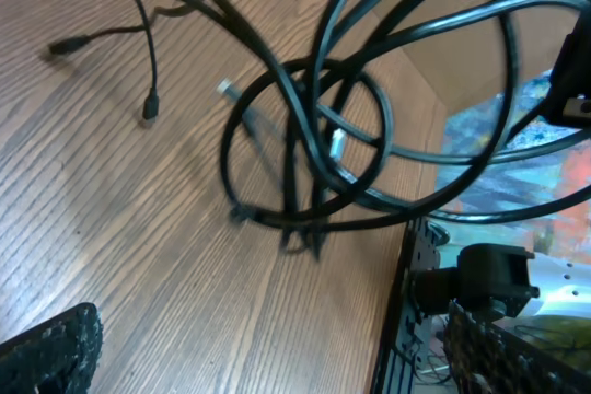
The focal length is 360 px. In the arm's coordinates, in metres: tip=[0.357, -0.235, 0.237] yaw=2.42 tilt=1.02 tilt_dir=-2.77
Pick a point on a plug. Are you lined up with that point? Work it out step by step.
Plug: pixel (64, 47)
Where the gripper would land if lowered straight down: (87, 337)
Offset right in the image: about -0.072 m
Offset up in the image: about 0.254 m
Image right, in the arm's axes = (cos(yaw), sin(yaw)) = (cos(2.42), sin(2.42)) = (-0.751, 0.661)
Image up, in the arm's axes = (-sin(yaw), cos(yaw)) = (-0.661, -0.751)
Move = offset right * image right + offset up * image up = -0.072 * (-0.751, 0.661) + 0.254 * (-0.661, -0.751) = (-0.114, -0.238) m
New position = tip + move = (0.357, -0.235) + (-0.114, -0.238) = (0.243, -0.473) m
Distance to move = sqrt((-0.114)^2 + (-0.238)^2) = 0.264 m
Lined up (within 0.02 m)? 0.264 >= 0.02, so no
